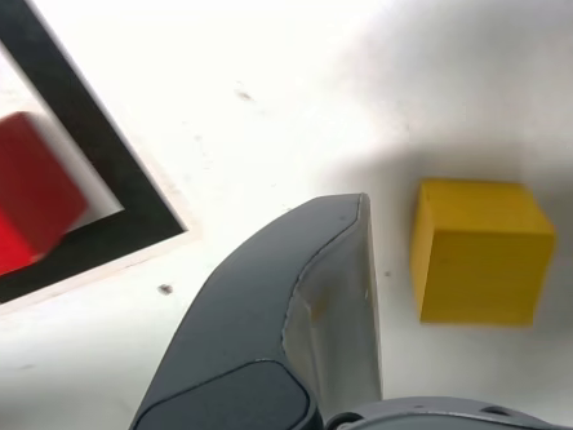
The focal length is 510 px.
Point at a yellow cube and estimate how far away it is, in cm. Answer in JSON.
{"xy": [484, 235], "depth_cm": 15.9}
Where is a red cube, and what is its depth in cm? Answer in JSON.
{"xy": [20, 200], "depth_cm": 16.1}
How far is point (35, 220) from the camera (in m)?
0.165
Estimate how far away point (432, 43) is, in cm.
16.5
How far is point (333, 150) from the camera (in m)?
0.185
